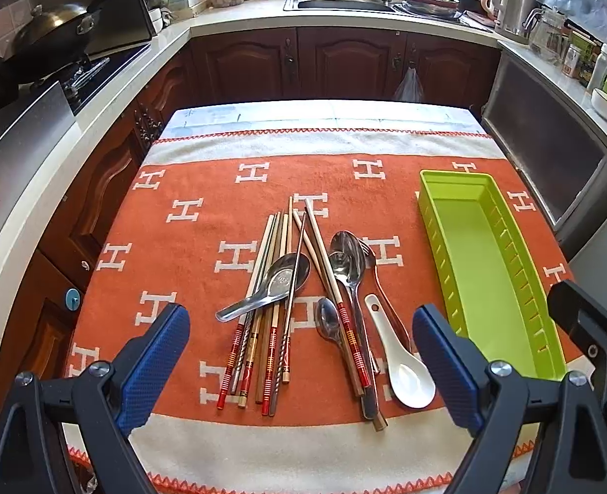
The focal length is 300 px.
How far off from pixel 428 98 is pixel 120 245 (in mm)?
1091

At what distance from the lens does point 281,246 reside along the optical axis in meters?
0.361

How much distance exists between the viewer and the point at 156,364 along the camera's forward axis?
3.45 inches

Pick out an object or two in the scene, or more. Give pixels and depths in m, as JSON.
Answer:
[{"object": "white spoon", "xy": [402, 367], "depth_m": 0.271}, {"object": "orange cloth", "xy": [192, 263], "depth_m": 0.351}]

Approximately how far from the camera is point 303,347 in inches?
11.56

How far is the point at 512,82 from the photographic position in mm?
744

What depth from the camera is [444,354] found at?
0.291ft

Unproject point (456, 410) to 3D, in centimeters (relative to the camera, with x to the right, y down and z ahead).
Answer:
(4.7, 5.2, 7.5)

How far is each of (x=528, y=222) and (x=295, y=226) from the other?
36.2 centimetres

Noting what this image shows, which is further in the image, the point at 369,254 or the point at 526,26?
the point at 526,26

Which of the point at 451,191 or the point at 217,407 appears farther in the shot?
the point at 451,191

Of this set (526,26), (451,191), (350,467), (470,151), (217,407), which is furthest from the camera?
(526,26)

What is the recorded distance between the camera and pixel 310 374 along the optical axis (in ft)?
0.908

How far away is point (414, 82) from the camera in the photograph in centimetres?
89.6

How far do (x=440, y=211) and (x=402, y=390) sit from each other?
0.249m

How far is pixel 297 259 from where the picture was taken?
329mm

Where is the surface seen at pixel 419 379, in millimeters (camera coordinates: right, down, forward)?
(112, 131, 261)

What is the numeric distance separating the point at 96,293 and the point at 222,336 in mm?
184
